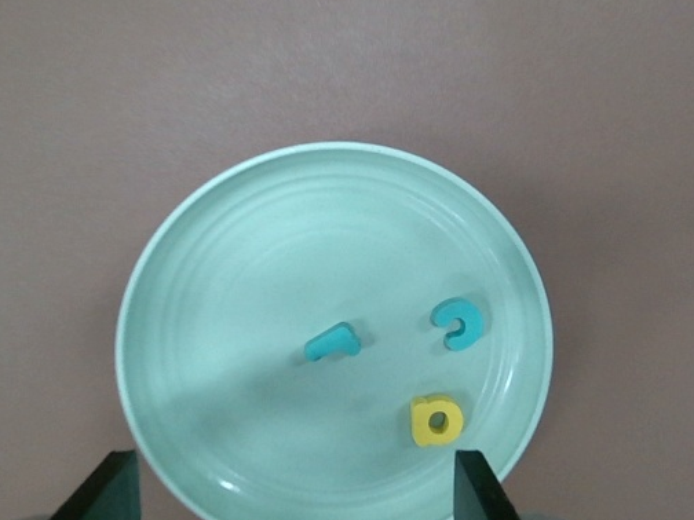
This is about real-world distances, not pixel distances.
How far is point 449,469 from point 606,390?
3.65 inches

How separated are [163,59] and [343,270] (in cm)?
12.7

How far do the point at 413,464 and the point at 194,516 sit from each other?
0.117 m

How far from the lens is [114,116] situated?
0.240 metres

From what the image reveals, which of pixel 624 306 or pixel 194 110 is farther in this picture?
pixel 624 306

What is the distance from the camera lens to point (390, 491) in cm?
26.7

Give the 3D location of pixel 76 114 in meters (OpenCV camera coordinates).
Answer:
(-0.124, -0.066, 0.239)

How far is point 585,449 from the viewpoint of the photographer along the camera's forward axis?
0.283m

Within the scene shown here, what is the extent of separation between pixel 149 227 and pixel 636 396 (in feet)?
0.857

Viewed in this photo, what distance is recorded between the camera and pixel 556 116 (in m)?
0.255

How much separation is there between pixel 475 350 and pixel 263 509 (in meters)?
0.130

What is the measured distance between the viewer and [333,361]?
260 mm

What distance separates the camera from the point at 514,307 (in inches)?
9.91

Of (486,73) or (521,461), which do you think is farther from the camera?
(521,461)

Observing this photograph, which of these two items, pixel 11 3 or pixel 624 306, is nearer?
pixel 11 3

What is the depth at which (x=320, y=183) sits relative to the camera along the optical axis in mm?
243

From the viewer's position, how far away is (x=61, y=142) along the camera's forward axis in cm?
24.0

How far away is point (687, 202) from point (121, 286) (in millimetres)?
280

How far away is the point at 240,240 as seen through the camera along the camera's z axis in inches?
9.72

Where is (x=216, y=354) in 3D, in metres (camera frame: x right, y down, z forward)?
(-0.063, 0.045, 0.256)

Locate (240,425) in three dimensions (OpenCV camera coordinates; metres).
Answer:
(-0.053, 0.082, 0.261)
